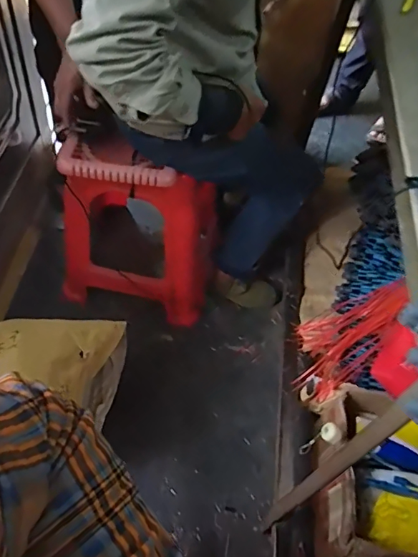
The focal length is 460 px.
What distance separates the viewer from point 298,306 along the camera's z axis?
1217mm

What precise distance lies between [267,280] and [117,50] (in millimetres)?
920

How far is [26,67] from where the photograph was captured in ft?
4.473

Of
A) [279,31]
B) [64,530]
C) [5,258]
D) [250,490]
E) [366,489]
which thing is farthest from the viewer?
[5,258]

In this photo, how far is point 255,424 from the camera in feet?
3.824

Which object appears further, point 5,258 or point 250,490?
point 5,258

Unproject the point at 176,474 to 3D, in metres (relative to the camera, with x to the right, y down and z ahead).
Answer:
(-0.074, 0.450, 1.029)

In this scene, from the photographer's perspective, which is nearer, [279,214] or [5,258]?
[279,214]

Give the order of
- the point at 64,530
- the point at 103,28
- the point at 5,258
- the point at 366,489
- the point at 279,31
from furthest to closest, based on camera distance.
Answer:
the point at 5,258 → the point at 279,31 → the point at 366,489 → the point at 103,28 → the point at 64,530

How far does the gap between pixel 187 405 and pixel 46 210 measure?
790mm

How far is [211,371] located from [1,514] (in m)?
1.022

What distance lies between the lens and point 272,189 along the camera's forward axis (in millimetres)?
1026

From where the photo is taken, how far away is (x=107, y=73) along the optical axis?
597 millimetres

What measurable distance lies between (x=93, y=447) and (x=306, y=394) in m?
0.861

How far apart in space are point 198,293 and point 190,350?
17.0 centimetres

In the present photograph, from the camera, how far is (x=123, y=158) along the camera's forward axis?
3.142 ft

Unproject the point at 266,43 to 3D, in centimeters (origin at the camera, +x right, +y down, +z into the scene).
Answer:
(13.8, -57.3, 120.1)

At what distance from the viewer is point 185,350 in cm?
118.3

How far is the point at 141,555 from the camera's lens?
9.44 inches

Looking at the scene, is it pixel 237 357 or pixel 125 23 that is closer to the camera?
pixel 125 23

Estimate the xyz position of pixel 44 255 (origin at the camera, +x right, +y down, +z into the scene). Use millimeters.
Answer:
(-508, -68, 1409)

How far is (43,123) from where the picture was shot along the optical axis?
1541 mm

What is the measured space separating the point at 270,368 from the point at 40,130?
1.072m
